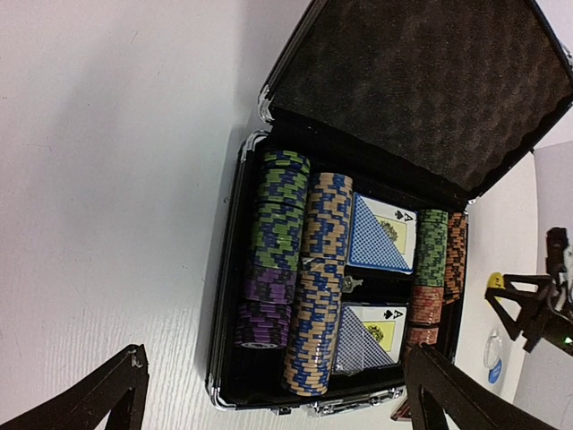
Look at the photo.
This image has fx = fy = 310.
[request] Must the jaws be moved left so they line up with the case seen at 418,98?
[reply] No.
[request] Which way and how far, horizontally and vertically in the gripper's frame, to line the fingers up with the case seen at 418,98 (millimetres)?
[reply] Right 120 mm, then up 75 mm.
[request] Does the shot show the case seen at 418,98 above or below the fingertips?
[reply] Above.
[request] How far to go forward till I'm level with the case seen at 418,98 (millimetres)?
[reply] 187 mm.
